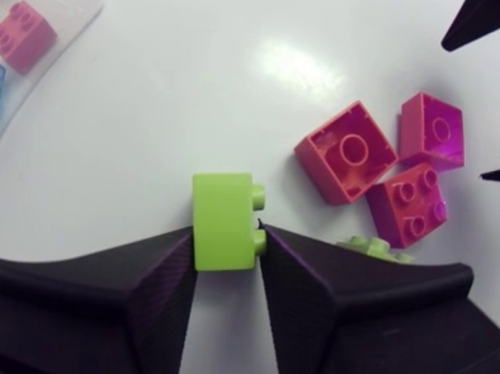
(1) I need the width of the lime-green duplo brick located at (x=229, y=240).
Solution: The lime-green duplo brick located at (x=229, y=240): about 19 mm.
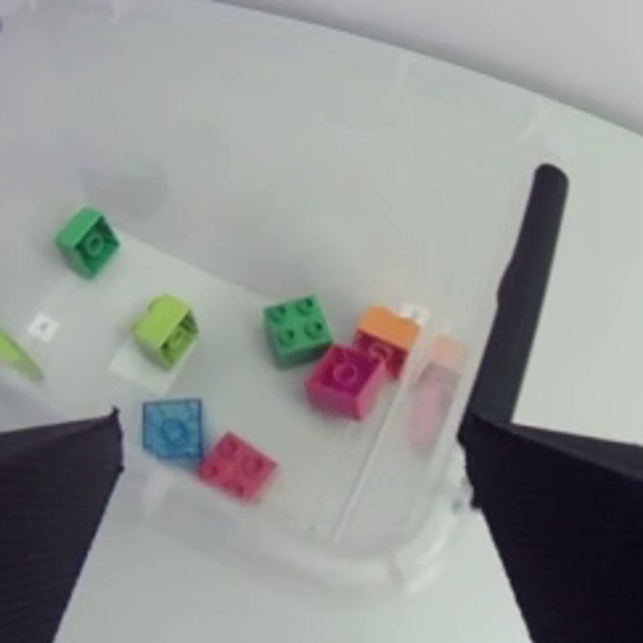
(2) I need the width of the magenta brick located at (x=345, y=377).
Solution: The magenta brick located at (x=345, y=377): about 37 mm.
